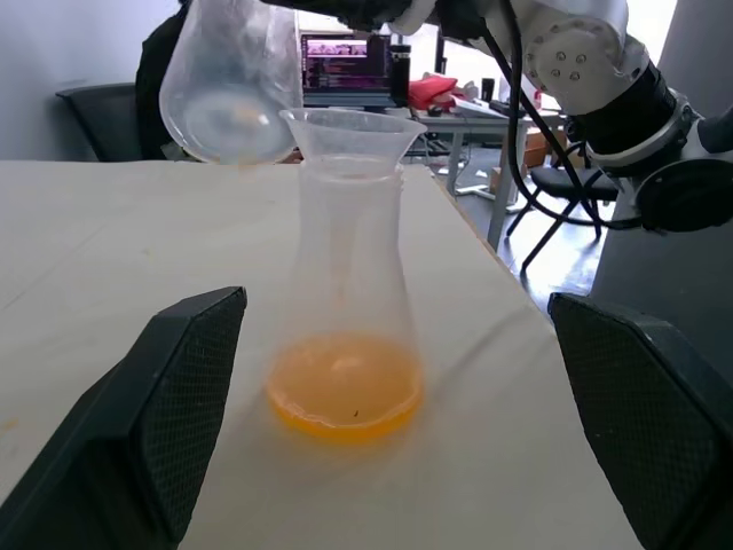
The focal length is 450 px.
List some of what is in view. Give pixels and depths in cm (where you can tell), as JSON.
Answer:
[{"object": "bottle", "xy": [346, 285]}, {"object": "funnel", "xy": [352, 132]}, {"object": "orange liquid", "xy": [344, 395], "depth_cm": 23.9}]

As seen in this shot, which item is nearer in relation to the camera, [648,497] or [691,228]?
[648,497]

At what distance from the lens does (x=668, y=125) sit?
284mm

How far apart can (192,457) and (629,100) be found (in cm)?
31.3

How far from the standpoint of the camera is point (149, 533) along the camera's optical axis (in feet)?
0.203

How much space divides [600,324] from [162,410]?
0.242 feet

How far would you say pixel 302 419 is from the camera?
224 millimetres

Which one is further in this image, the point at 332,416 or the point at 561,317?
the point at 332,416

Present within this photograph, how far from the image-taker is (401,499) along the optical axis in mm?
191

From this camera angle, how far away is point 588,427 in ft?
0.280

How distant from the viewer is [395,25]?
0.780 feet

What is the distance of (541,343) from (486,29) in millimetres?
196

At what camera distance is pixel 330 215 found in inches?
7.60

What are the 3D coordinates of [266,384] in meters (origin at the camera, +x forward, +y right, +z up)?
(0.249, -0.055, -0.060)

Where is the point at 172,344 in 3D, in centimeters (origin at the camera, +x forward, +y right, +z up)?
(6.8, -2.9, -1.0)

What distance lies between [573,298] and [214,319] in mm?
70

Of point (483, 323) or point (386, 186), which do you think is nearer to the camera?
point (386, 186)

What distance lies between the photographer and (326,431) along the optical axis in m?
0.220
